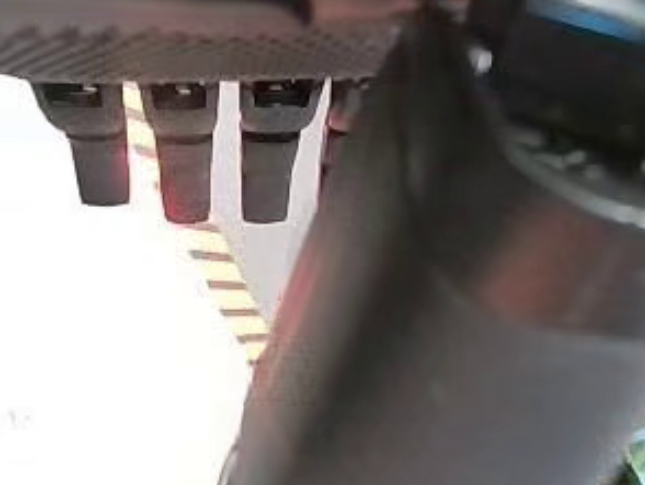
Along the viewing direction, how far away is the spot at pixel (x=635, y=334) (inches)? Its depth is about 2.2 inches.
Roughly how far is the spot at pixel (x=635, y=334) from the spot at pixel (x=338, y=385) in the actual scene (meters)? Close to 0.025 meters.
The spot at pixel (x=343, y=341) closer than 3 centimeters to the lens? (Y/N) N
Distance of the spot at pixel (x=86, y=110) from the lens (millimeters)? Looks like 129 millimeters.
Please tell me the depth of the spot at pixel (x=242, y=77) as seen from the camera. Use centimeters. It's 8.7 centimeters away.
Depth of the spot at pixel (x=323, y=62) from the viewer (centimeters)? 7.9 centimeters.
